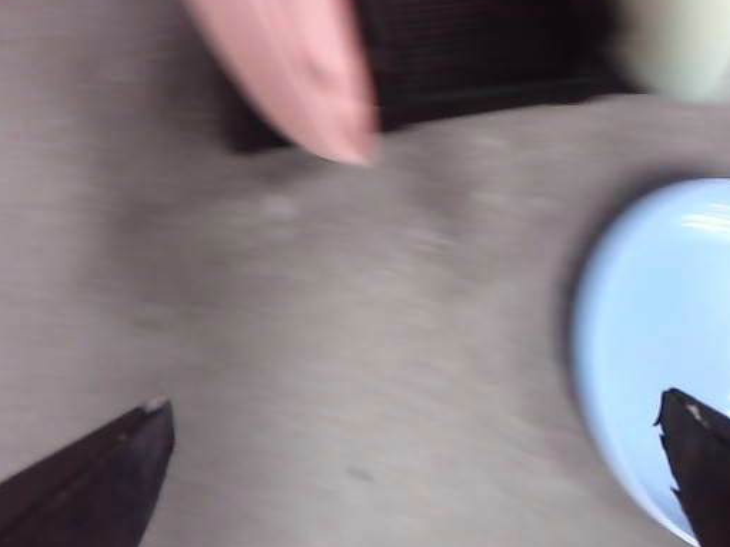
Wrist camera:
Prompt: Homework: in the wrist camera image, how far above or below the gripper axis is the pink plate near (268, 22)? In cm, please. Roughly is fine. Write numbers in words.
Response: seven centimetres up

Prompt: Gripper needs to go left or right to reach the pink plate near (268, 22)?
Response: left

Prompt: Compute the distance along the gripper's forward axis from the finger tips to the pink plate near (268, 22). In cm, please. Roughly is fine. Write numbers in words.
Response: ten centimetres

